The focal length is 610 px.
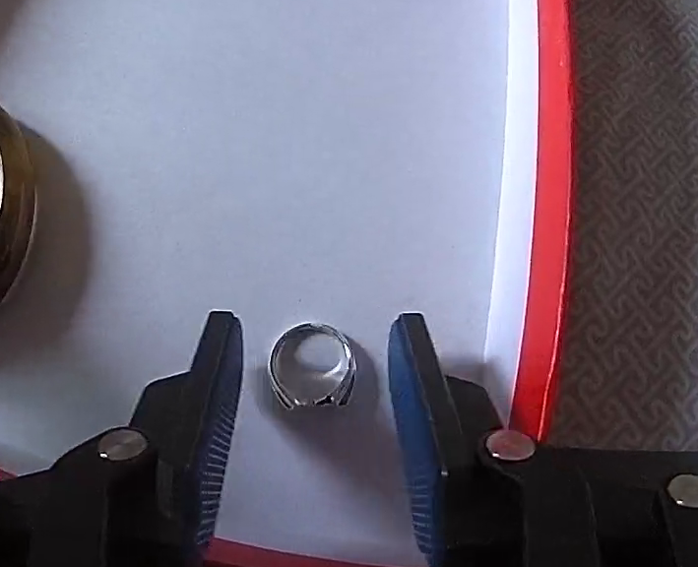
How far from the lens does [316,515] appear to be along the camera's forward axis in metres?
0.123

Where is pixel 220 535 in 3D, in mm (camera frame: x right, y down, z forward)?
(-26, 55, 120)

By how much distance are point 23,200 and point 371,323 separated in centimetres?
8.9

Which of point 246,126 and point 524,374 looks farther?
point 246,126

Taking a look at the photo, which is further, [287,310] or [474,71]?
[474,71]

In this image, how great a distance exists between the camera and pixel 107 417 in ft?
0.411

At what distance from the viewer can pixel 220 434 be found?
94 millimetres

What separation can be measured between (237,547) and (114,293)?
6.7 centimetres

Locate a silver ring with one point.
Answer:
[310, 365]

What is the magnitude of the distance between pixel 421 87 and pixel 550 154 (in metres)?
0.051

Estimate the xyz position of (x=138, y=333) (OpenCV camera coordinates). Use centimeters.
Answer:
(-4.7, 1.2, 13.2)

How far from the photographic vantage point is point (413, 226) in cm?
14.4

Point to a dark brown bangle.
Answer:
(10, 215)

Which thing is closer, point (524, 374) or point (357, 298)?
point (524, 374)

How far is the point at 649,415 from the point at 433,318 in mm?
59

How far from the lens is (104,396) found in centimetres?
12.7

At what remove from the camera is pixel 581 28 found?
0.165 meters

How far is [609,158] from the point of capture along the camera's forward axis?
0.498ft

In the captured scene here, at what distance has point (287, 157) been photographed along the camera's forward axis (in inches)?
5.77
